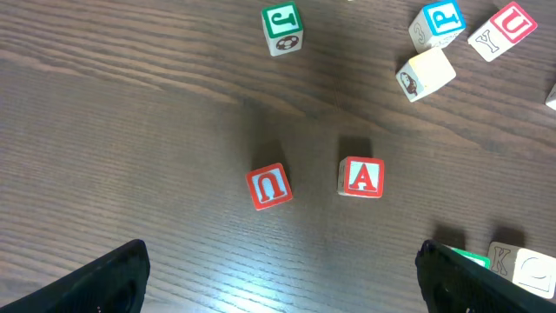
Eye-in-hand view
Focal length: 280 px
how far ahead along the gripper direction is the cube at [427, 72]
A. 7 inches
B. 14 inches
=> A.
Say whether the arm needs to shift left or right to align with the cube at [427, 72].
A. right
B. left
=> A.
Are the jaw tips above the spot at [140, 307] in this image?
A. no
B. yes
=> B.
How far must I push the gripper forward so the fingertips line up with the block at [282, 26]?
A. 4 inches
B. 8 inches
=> B.
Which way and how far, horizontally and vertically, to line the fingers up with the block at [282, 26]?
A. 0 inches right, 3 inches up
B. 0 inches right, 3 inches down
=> A.
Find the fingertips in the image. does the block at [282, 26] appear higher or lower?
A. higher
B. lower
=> A.
